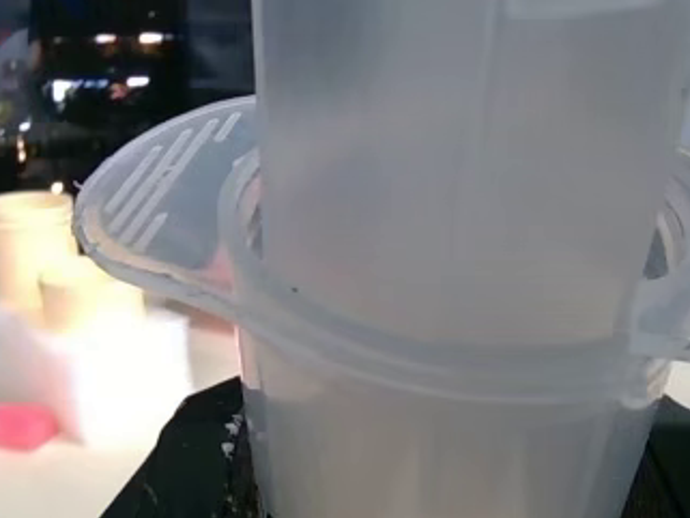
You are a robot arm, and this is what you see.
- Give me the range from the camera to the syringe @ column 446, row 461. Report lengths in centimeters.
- About 6.2 cm.
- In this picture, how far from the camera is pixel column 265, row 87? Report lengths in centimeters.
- About 6.5 cm.
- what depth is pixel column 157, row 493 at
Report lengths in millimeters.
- About 67 mm.
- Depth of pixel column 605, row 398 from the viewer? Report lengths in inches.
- About 2.5 in.
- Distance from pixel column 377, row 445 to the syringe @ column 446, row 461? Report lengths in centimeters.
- About 0.5 cm.
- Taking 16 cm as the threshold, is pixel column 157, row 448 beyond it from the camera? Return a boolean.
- False
